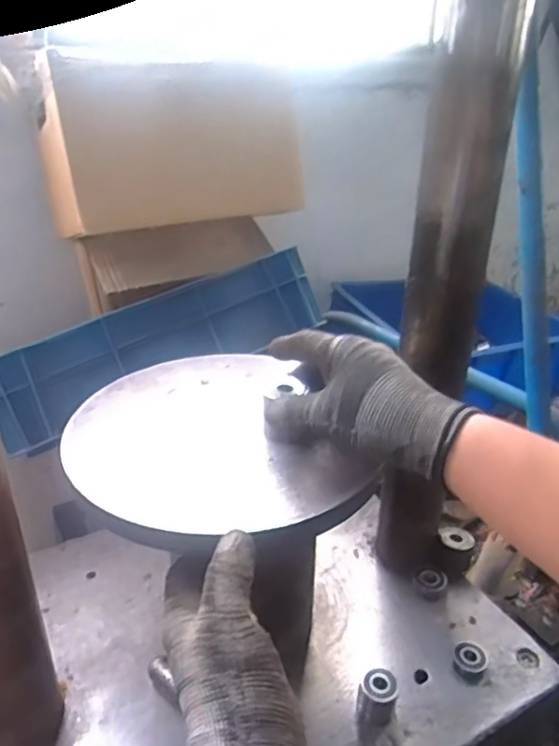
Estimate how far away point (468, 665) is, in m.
0.52
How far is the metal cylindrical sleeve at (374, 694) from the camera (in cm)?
48.0
